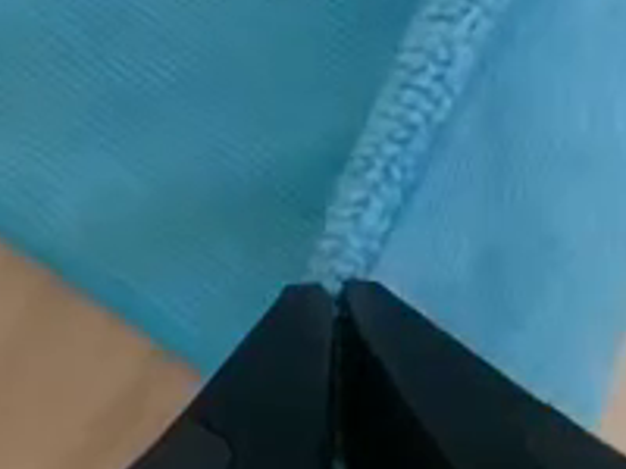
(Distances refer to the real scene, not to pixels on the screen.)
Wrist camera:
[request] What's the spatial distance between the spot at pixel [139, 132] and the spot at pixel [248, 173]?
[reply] 2.1 cm
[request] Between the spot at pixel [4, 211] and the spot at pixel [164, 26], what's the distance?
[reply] 4.4 cm
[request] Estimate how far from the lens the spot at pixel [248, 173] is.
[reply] 18.3 cm
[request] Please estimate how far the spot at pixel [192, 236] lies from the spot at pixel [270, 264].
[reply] 1.5 cm
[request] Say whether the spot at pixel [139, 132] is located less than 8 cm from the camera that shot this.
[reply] No
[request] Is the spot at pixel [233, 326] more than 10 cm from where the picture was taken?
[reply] Yes
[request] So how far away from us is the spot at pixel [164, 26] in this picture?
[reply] 18.1 cm
